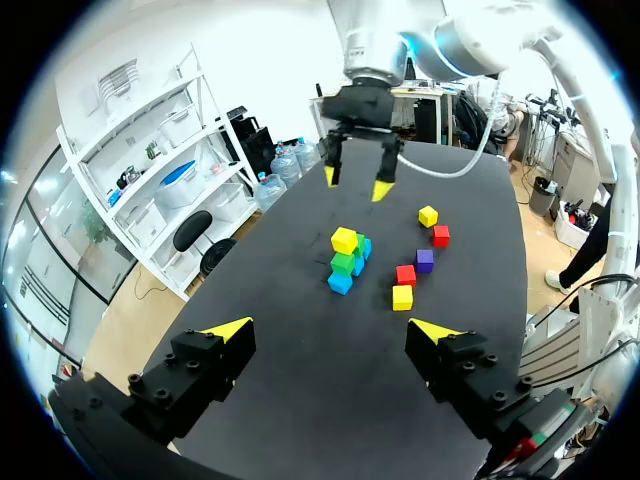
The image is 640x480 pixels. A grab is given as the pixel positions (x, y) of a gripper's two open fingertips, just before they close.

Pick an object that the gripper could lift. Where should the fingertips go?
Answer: [[417, 211], [441, 228]]

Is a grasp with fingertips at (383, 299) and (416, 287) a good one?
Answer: Yes

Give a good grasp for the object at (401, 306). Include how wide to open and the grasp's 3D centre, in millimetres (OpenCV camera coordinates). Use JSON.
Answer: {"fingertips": [[386, 301], [417, 300]], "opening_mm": 51, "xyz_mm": [118, 93, 322]}

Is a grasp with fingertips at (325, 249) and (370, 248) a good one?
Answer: Yes

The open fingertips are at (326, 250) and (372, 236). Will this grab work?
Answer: Yes

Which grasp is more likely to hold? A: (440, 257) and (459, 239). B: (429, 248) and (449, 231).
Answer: B

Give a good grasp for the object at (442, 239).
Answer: [[427, 239], [451, 240]]

